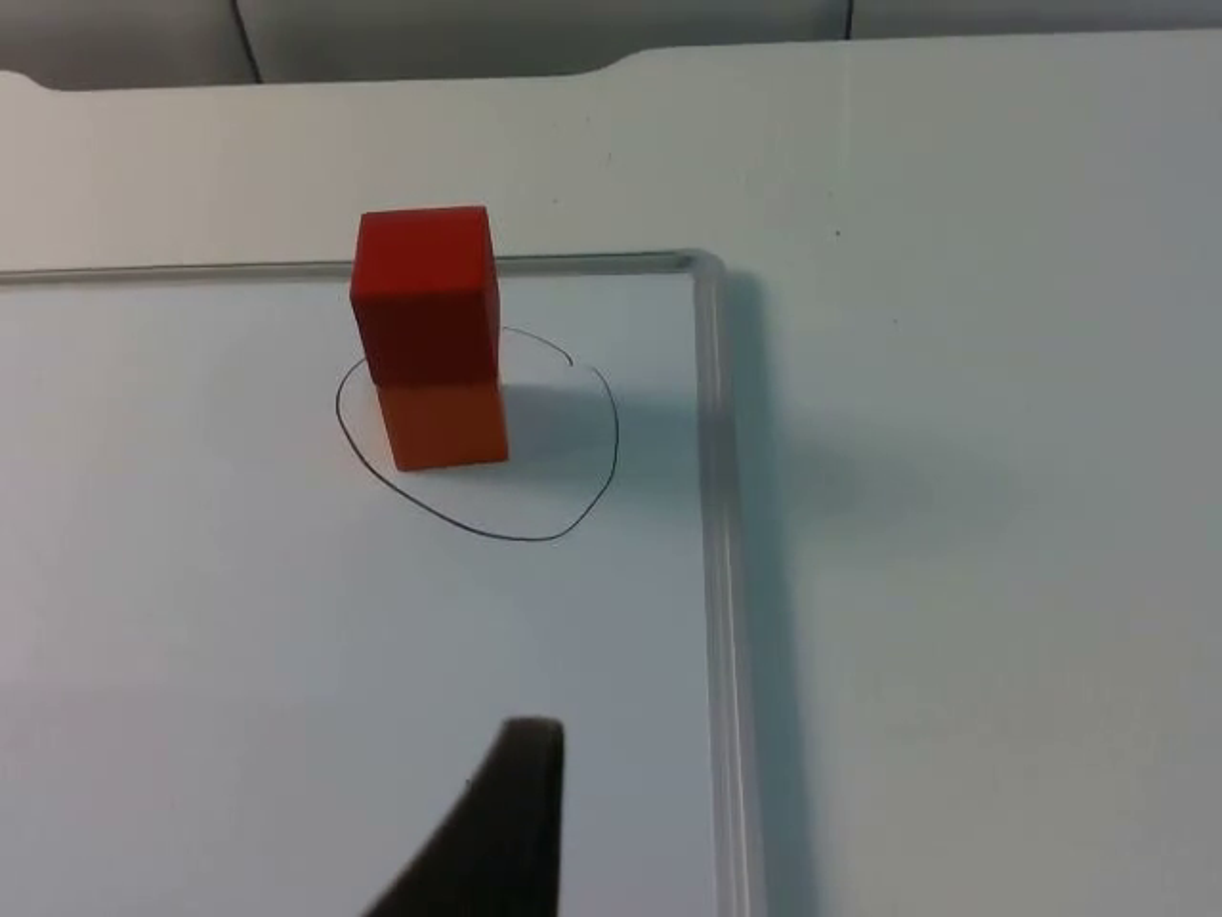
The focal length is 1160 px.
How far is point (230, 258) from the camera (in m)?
0.62
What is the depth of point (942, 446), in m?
0.50
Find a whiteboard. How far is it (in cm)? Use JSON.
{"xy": [264, 663], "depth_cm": 44.3}
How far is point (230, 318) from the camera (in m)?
0.58
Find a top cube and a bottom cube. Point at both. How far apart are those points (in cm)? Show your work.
Top cube: pixel (426, 297), depth ≈ 43.0 cm
Bottom cube: pixel (440, 425), depth ≈ 48.2 cm
Gap in the image plane ≈ 4.4 cm
Depth gap = 48.2 − 43.0 = 5.2 cm
Straight-line distance = √(gap in the image plane² + depth gap²) = √(4.4² + 5.2²) = 6.8 cm
